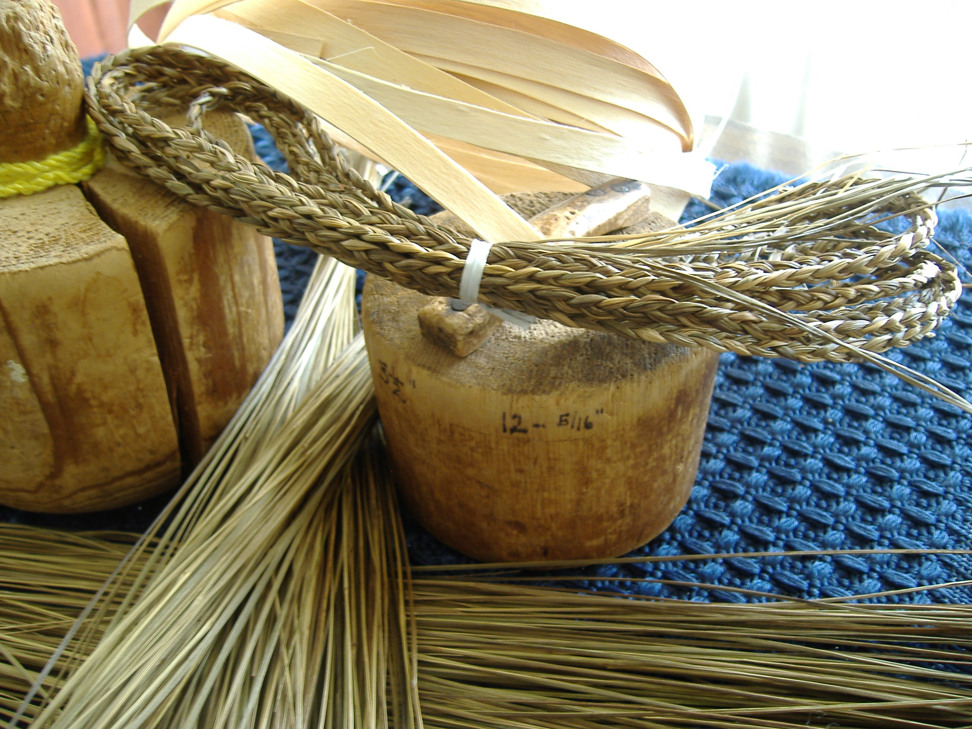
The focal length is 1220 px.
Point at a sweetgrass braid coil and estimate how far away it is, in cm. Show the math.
Pixel: (597, 285)
Endpoints: (100, 128), (944, 312)
Size in the image = √((944 - 100)² + (312 - 128)²) = 864 px
Physical size ≈ 21.0 cm
Distance from the camera = focal length · physical size / size in the image = 1220 · 21.0 / 864 = 29.7 cm
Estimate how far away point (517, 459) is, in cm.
31.5
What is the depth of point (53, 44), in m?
0.325
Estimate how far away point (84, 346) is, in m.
0.327
